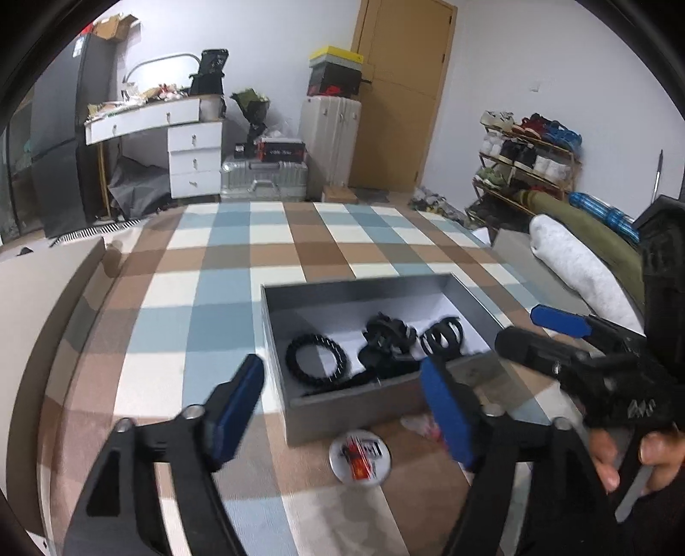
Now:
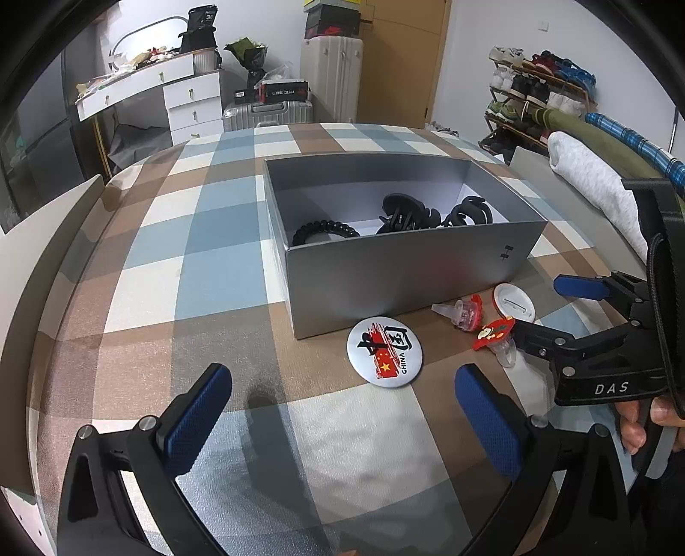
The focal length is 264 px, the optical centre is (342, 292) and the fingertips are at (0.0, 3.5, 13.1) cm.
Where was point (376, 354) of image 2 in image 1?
[352, 462]
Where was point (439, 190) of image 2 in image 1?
[418, 303]
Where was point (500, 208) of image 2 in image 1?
[472, 321]
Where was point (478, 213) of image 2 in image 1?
[451, 332]
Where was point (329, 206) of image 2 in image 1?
[318, 321]
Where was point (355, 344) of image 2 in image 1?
[336, 454]
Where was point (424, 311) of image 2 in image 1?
[394, 422]
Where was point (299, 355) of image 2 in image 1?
[290, 460]
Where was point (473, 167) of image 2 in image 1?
[452, 281]
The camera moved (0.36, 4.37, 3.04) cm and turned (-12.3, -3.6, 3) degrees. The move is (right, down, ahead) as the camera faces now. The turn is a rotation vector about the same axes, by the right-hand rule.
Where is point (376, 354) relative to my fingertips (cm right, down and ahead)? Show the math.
In image 1: (352, 462)
Lens distortion: too large to triangulate
Estimated depth ≈ 13.2 cm
Right of the camera = (x - centre x) * depth / focal length = (376 - 342) * 13.2 / 264 = 1.7 cm
Down from the camera = (y - centre y) * depth / focal length = (354 - 292) * 13.2 / 264 = 3.1 cm
Offset = (right, down, depth) - fingertips = (1.7, 3.1, 13.2) - (0.0, 3.5, 13.1) = (1.7, -0.4, 0.1) cm
Between the fingers? yes
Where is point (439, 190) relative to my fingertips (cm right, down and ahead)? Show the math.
In image 1: (418, 303)
Lens distortion: too large to triangulate
Estimated depth ≈ 21.3 cm
Right of the camera ≈ 8.6 cm
Down from the camera ≈ -9.2 cm
Offset = (right, down, depth) - fingertips = (8.6, -9.2, 21.3) - (0.0, 3.5, 13.1) = (8.6, -12.7, 8.2) cm
Between the fingers? no
